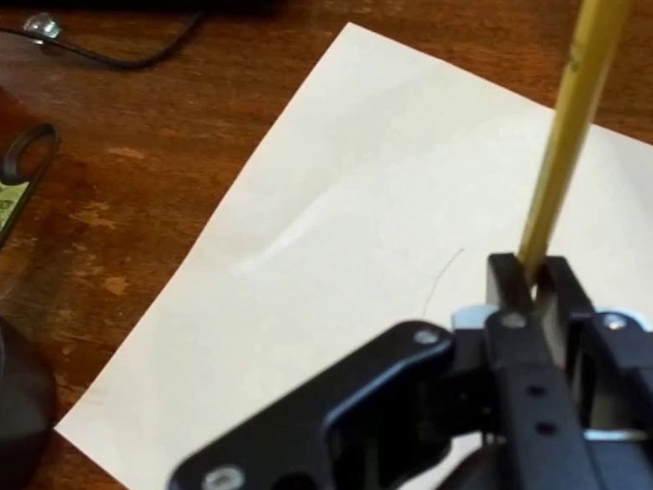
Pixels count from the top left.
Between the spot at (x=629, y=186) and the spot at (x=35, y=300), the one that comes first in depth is the spot at (x=629, y=186).
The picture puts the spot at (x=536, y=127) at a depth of 256 millimeters.
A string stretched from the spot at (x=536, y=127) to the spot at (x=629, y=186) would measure 47 millimeters.
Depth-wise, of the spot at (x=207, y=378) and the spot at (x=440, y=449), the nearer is the spot at (x=440, y=449).
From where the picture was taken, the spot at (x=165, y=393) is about 259 millimeters away.
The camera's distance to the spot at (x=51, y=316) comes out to 291 millimeters.
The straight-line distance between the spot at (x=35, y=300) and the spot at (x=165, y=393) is 82 millimeters.
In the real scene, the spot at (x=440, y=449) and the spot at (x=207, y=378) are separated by 151 millimeters, point to point.
